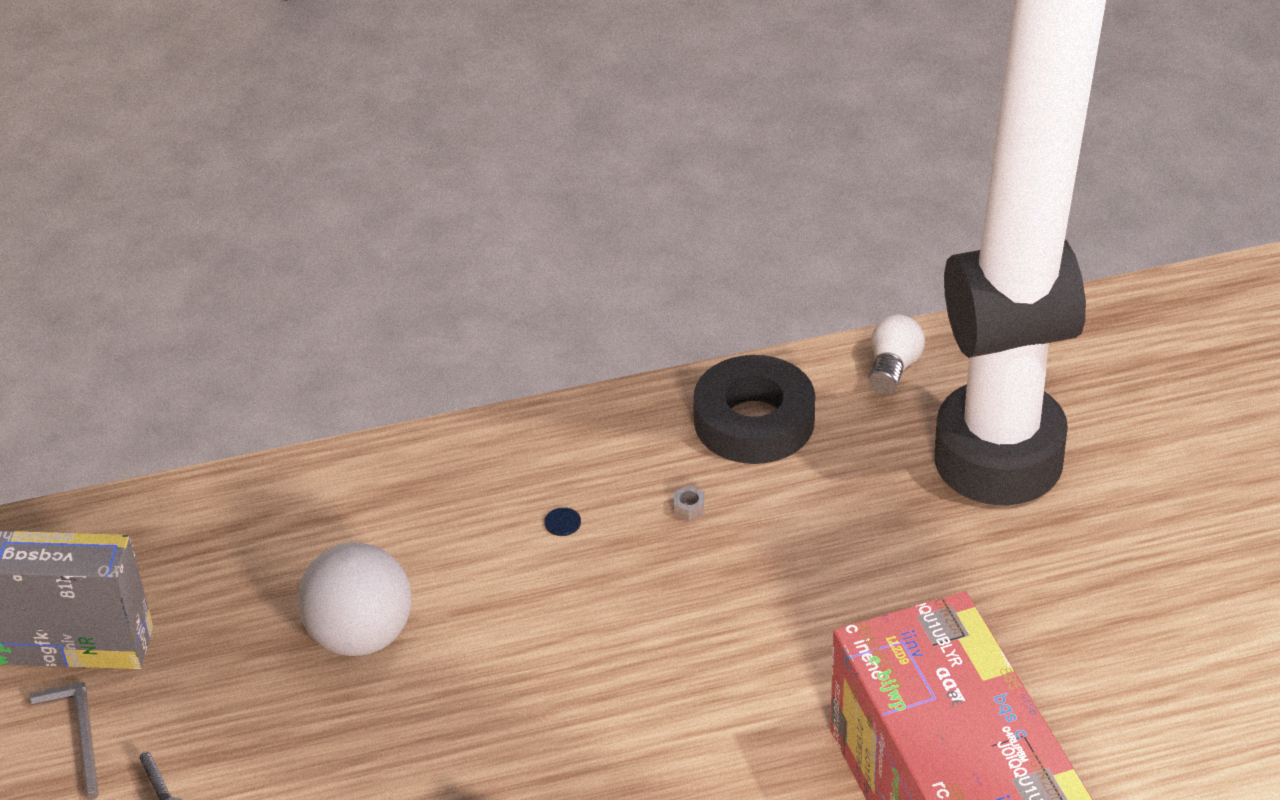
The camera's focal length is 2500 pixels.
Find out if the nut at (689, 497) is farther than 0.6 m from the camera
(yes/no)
Yes.

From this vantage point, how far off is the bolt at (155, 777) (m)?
1.20 m.

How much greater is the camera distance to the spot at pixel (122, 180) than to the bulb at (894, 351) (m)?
1.19 m.

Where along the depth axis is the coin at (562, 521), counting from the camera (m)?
1.32 m.

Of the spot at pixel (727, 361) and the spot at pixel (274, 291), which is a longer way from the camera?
The spot at pixel (274, 291).

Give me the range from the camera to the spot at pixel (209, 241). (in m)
2.49 m.

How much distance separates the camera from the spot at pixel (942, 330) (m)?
1.42 m.

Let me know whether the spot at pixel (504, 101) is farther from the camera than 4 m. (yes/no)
No.

